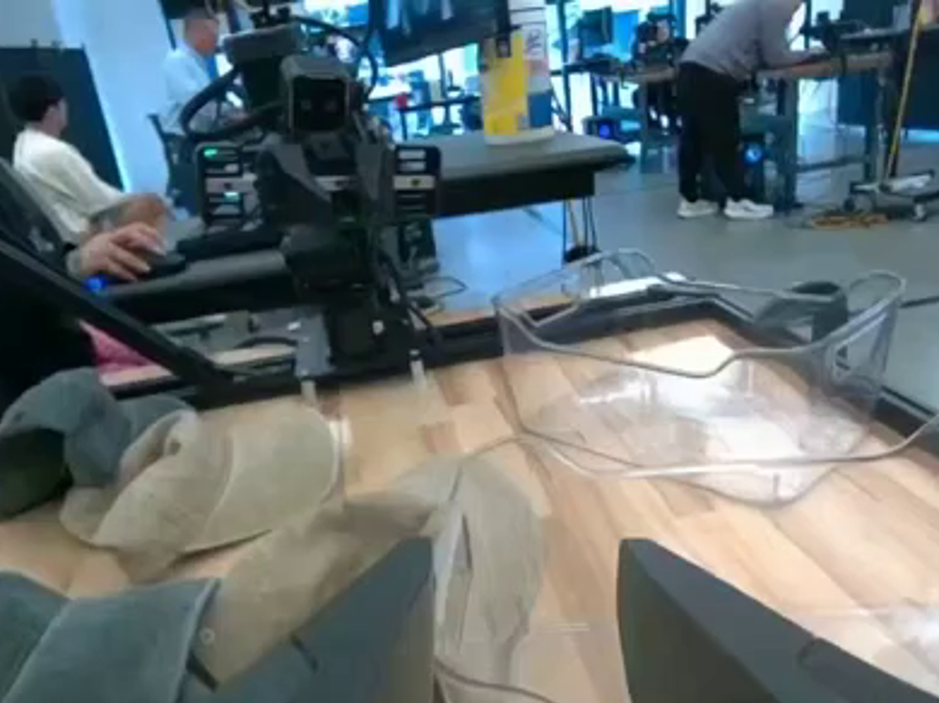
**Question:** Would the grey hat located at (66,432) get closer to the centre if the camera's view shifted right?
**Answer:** no

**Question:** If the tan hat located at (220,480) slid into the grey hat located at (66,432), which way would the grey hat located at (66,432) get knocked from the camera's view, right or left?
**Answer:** left

